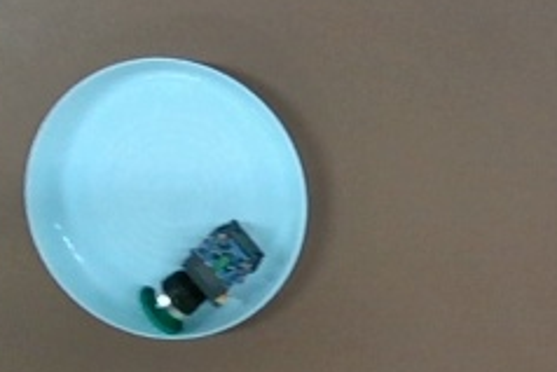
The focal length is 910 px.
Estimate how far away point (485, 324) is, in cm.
60.2
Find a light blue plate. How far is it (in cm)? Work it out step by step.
Location: (160, 148)
Edge pixels: (26, 198), (305, 198)
Span in the image = 305 - 26 = 279 px
Real span ≈ 18.3 cm
Depth = focal length * real span / span in the image = 910 * 18.3 / 279 = 59.7 cm
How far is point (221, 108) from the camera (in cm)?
58.5
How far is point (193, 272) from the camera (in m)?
0.577
